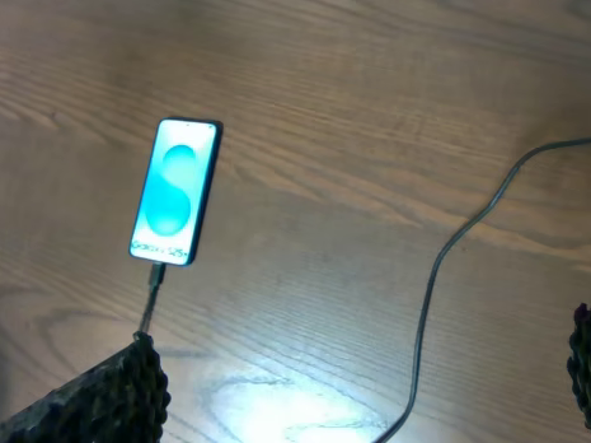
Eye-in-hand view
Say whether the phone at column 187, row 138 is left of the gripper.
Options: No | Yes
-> Yes
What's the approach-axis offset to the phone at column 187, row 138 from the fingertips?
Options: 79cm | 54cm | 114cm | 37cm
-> 37cm
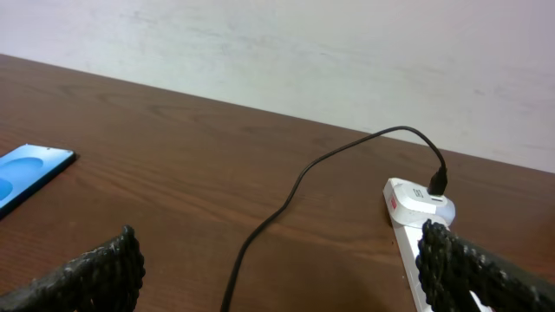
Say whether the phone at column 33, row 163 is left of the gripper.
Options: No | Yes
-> Yes
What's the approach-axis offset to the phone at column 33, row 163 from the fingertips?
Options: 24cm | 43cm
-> 24cm
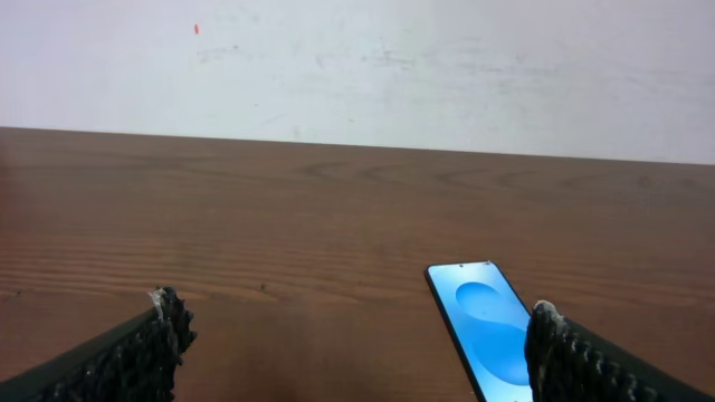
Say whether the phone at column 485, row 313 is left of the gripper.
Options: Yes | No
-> No
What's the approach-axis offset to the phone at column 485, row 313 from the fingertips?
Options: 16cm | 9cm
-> 16cm
